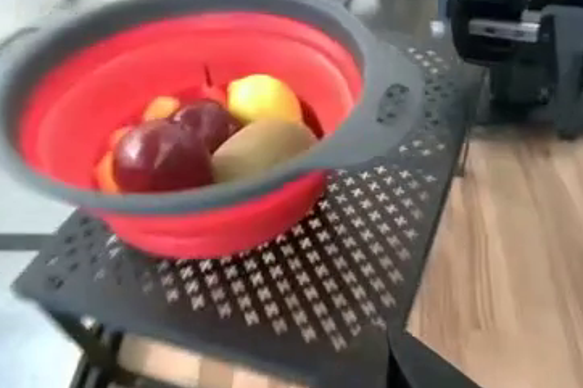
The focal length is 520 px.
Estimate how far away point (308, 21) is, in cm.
31.3
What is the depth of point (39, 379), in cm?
132.4
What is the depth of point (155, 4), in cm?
31.7
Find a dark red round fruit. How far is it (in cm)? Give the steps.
Pixel: (161, 155)
Endpoints: (115, 159), (208, 151)
Apparent span = √((208 - 115)² + (159 - 151)²) = 93 px
Real span ≈ 4.5 cm
Depth = focal length · real span / apparent span = 520 · 4.5 / 93 = 25.2 cm
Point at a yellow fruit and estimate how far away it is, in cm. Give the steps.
Pixel: (261, 97)
Endpoints: (227, 99), (296, 97)
Apparent span = √((296 - 227)² + (99 - 97)²) = 69 px
Real span ≈ 4.3 cm
Depth = focal length · real span / apparent span = 520 · 4.3 / 69 = 32.4 cm
